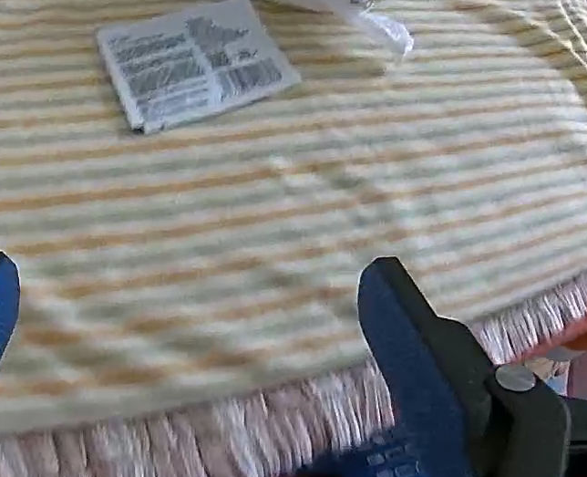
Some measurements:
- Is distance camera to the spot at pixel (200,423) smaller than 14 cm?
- No
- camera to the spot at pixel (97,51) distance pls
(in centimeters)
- 22.5 cm
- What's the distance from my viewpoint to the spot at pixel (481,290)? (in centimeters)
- 23.7 cm
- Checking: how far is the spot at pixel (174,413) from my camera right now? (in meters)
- 0.186 m
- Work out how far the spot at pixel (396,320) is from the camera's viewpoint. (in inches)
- 4.0 in
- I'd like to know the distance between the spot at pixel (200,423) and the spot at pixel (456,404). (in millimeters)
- 128 mm
